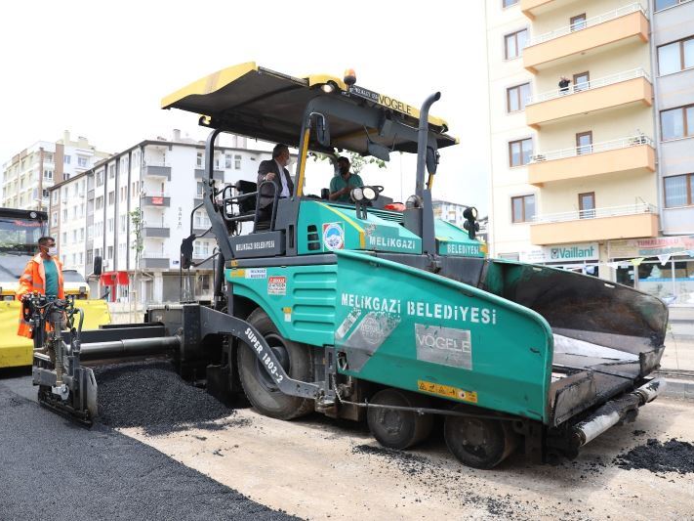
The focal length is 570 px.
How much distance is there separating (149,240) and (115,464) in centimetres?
4390

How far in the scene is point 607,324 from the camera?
5523 mm

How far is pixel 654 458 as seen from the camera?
4116 mm

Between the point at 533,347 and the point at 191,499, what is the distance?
219 centimetres

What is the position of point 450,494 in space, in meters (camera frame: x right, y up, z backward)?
(0.63, -1.42, -3.46)

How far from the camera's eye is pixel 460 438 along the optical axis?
13.1 ft

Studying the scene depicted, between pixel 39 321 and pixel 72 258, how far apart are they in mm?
56368

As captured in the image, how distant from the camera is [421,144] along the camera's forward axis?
4.89 m

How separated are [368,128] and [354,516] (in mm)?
3599

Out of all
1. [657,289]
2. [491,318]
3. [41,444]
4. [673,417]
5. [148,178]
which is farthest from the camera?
[148,178]

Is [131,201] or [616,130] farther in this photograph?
[131,201]

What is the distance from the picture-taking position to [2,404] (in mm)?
5920

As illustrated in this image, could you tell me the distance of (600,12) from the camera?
23.0 meters

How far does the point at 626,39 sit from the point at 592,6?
2.43 metres

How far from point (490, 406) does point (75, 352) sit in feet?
11.7

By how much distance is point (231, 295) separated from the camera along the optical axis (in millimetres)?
5540

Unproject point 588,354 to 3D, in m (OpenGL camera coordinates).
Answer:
(2.31, -0.90, -5.47)

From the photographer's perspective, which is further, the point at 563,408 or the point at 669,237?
the point at 669,237

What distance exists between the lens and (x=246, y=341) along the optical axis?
17.1 feet

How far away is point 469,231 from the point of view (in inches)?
239

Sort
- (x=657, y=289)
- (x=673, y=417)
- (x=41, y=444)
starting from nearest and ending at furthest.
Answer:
(x=41, y=444), (x=673, y=417), (x=657, y=289)

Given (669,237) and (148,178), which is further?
(148,178)

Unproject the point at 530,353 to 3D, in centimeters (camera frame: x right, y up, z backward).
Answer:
(106, -54, -329)
